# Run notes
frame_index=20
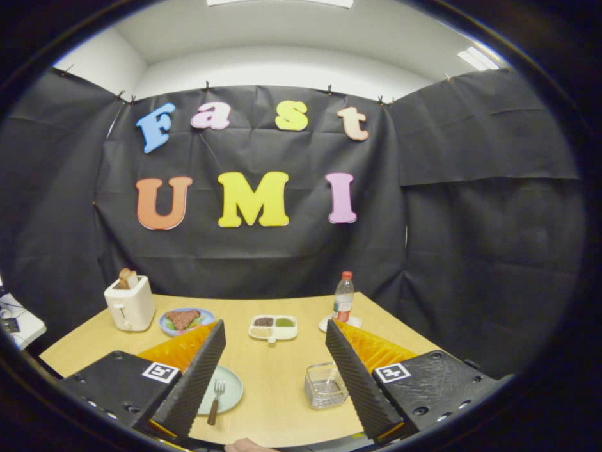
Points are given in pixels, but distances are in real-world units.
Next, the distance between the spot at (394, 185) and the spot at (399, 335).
Going straight from the spot at (394, 185) to the spot at (399, 335) covers 85.3 centimeters.
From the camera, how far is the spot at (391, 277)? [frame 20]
From where the picture was taken, the spot at (391, 277) is about 105.7 centimeters away.
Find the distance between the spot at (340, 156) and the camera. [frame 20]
The spot at (340, 156) lies at roughly 102.8 centimeters from the camera.
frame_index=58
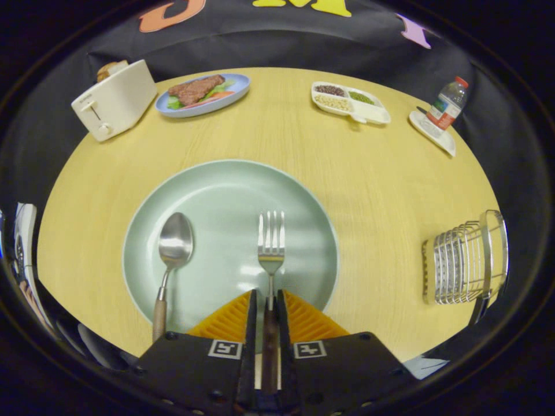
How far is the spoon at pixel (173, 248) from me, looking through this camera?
The picture puts the spoon at pixel (173, 248) at a depth of 15.1 centimeters.
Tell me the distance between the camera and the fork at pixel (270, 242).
The depth of the fork at pixel (270, 242) is 16.6 centimeters.
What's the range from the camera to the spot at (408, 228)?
From the lens, the spot at (408, 228) is about 18.5 centimeters away.
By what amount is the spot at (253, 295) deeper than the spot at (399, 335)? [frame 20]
Subtracting the depth of the spot at (399, 335) from that of the spot at (253, 295) gives 45.6 centimeters.
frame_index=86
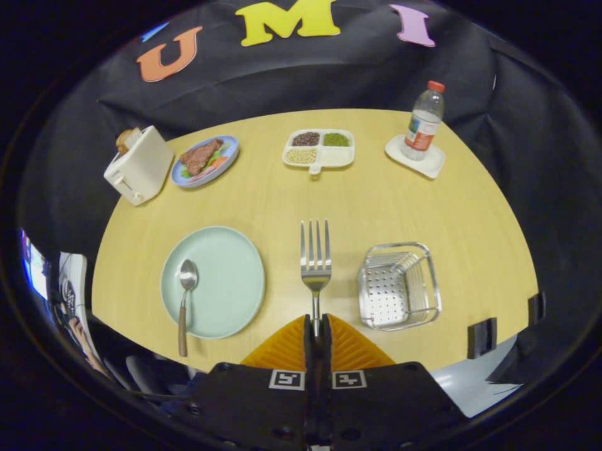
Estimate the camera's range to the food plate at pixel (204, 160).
The distance from the camera to the food plate at pixel (204, 160) is 45.9 centimeters.
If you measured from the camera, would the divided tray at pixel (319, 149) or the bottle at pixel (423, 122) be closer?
The nearer to the camera, of the divided tray at pixel (319, 149) and the bottle at pixel (423, 122), is the bottle.
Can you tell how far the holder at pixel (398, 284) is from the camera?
In camera coordinates, the holder at pixel (398, 284) has a depth of 25.7 centimeters.
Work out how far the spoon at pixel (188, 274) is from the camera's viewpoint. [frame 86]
From the lens, the spoon at pixel (188, 274) is about 29.8 centimeters away.
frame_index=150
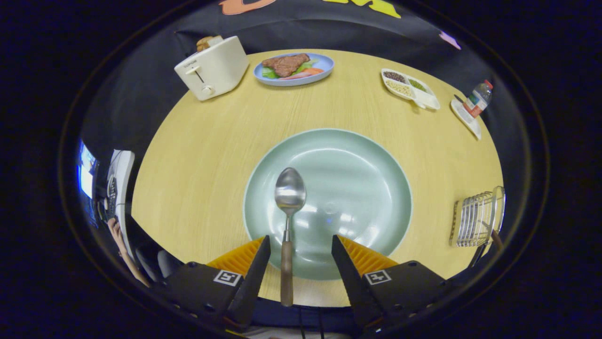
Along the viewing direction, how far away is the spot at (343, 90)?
The camera sees the spot at (343, 90) at a depth of 27.4 centimeters.
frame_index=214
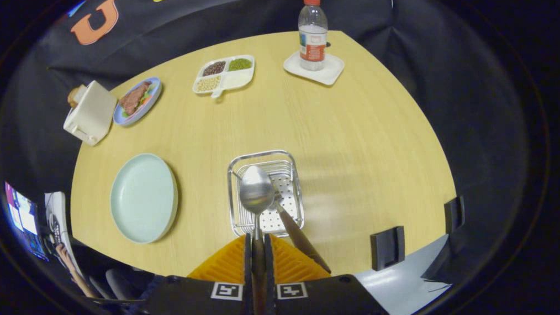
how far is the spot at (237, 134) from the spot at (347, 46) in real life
The spot at (347, 46) and the spot at (237, 134) are 51.5 centimeters apart.
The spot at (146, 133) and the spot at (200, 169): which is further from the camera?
In this photo, of the spot at (146, 133) and the spot at (200, 169), the more distant one is the spot at (146, 133).
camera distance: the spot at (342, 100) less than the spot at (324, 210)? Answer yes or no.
no
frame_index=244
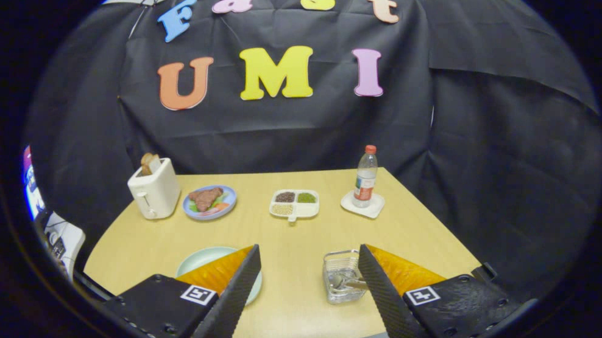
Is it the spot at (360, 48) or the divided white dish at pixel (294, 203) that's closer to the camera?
In the comparison between the spot at (360, 48) and the divided white dish at pixel (294, 203), the closer to the camera is the divided white dish at pixel (294, 203).
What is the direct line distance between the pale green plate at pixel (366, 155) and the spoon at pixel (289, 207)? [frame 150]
The vector from the pale green plate at pixel (366, 155) to the spoon at pixel (289, 207) has a length of 12.9 centimeters.
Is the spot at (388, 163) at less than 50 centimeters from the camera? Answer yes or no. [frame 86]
yes
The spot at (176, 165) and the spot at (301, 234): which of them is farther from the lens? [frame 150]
Of the spot at (176, 165) and the spot at (301, 234), the camera is farther from the spot at (176, 165).
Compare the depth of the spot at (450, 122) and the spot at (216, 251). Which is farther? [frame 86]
Between the spot at (450, 122) and the spot at (216, 251), the object deeper in the scene is the spot at (450, 122).
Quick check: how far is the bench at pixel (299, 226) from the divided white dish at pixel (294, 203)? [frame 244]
The bench at pixel (299, 226) and the divided white dish at pixel (294, 203) sit about 10.6 centimeters from each other.
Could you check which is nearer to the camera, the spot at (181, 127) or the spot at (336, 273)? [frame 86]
Between the spot at (181, 127) and the spot at (336, 273), the one that comes first in depth is the spot at (336, 273).
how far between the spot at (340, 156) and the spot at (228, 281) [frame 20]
The vector from the spot at (340, 156) to the spot at (228, 281) has a length of 93.7 centimeters.
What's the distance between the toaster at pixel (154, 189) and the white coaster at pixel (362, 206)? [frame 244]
A straight line from the toaster at pixel (154, 189) to the white coaster at pixel (362, 206) would be 66.5 centimeters long.
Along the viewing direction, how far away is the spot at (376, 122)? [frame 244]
The picture puts the spot at (376, 122) at a depth of 93.6 centimeters.
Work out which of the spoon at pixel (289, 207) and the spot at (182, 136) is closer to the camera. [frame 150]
Out of the spoon at pixel (289, 207) and the spot at (182, 136), closest to the camera is the spoon at pixel (289, 207).
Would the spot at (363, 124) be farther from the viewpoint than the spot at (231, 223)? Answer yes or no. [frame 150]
yes
